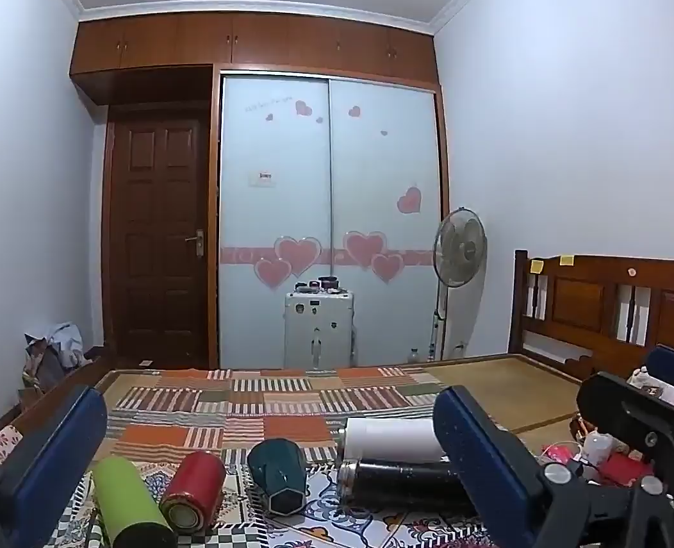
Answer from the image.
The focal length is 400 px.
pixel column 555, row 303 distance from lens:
1.58 m
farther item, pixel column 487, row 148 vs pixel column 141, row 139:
pixel column 141, row 139
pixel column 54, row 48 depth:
1.61 m
